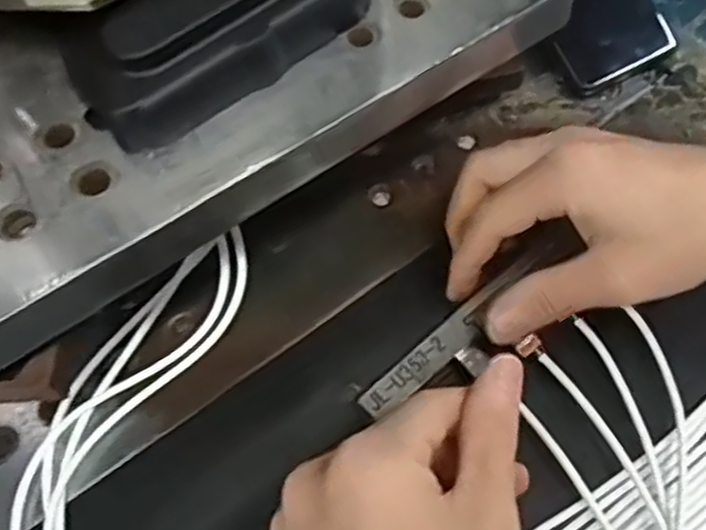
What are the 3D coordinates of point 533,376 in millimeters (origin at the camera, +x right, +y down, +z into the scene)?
(82, 50, 323)

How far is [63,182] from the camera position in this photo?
0.817 feet

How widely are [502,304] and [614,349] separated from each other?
0.062m

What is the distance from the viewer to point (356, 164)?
15.52 inches

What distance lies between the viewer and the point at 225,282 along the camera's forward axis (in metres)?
0.336

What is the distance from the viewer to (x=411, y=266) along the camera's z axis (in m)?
0.368

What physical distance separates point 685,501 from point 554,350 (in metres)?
0.082

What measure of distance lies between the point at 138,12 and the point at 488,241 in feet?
0.548

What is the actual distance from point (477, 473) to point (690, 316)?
142 mm

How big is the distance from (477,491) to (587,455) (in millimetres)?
79

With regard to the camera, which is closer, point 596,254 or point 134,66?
point 134,66

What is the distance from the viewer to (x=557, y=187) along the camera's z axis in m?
0.289

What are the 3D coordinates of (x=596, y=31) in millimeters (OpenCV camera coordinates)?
(143, -137, 401)

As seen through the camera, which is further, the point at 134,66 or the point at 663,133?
the point at 663,133

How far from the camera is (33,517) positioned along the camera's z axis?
32.3 cm

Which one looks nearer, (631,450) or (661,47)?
(631,450)

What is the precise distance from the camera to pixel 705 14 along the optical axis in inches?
16.81

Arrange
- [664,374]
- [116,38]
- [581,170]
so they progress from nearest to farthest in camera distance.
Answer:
[116,38]
[581,170]
[664,374]

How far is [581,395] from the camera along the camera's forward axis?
31.4 cm

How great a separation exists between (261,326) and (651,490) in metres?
0.190

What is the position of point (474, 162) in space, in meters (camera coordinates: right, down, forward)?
(0.059, -0.049, 0.336)

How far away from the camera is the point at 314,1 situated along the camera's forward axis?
0.257 m

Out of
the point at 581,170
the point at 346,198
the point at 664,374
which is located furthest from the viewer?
the point at 346,198
